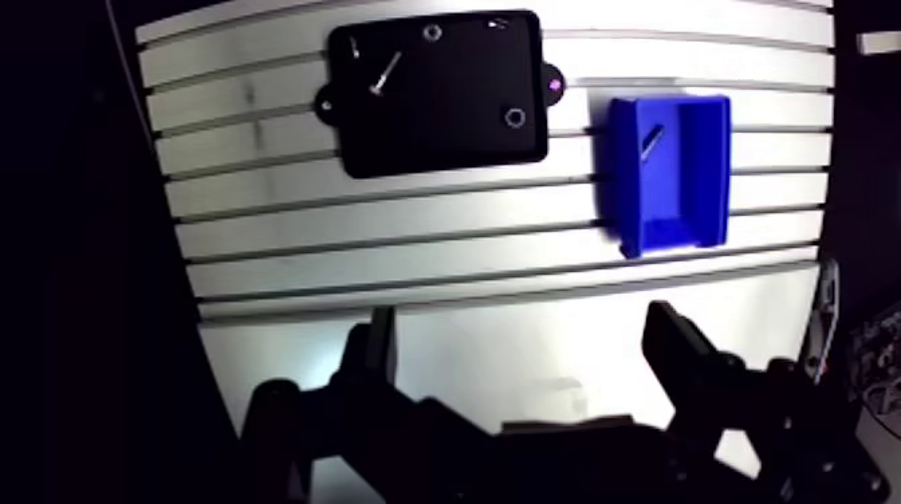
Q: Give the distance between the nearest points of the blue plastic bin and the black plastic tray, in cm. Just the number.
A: 5.0
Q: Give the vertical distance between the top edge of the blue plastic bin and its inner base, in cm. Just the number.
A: 7.0
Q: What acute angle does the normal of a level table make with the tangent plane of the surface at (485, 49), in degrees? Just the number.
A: 89
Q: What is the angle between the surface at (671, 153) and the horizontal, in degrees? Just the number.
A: 1
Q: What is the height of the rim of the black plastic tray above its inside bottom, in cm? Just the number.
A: 1.1
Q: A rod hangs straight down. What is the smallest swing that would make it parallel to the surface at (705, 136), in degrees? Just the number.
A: 6
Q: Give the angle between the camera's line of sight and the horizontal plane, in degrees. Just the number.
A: 69
